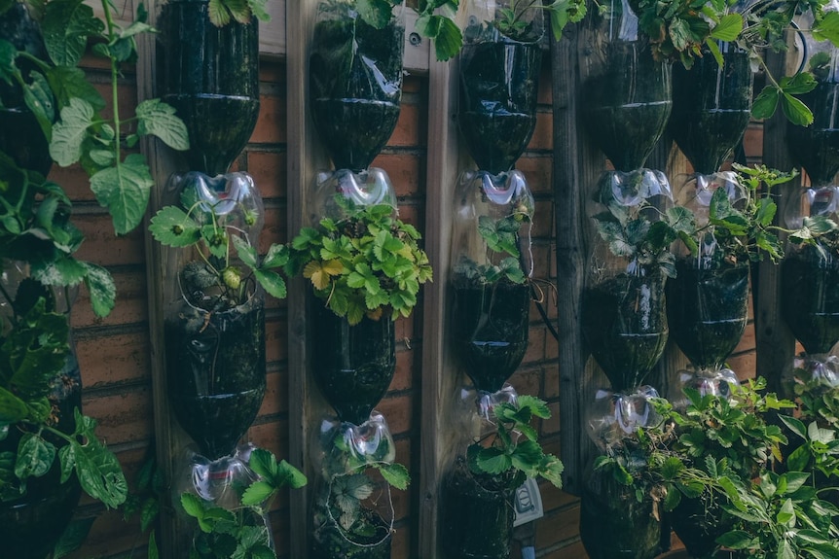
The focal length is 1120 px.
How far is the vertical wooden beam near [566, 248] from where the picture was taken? about 4.7ft
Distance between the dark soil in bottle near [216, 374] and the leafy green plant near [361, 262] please about 0.6ft
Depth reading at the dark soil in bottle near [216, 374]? about 3.7ft
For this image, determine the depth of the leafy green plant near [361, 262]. about 3.8ft
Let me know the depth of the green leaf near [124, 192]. about 3.3ft
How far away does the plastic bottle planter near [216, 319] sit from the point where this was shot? about 3.7ft
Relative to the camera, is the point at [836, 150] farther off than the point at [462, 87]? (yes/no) yes
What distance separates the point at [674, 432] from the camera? about 4.7ft
